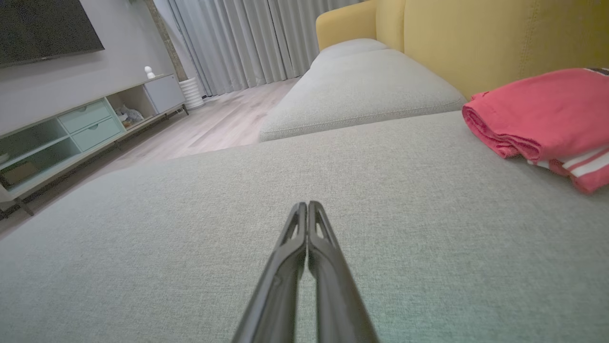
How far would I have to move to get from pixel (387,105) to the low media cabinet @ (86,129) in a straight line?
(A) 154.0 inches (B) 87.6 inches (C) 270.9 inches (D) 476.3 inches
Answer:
B
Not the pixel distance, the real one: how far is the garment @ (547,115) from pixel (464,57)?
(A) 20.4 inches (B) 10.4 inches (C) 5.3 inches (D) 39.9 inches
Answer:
A
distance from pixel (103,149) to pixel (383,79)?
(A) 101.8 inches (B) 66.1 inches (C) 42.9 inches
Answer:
A
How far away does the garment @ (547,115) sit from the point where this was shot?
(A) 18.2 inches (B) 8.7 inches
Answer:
B
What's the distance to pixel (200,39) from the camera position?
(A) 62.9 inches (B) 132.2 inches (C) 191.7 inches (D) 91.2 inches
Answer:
B
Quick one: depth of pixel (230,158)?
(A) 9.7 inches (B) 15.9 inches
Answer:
B
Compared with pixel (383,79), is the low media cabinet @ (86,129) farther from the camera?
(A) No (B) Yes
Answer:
B
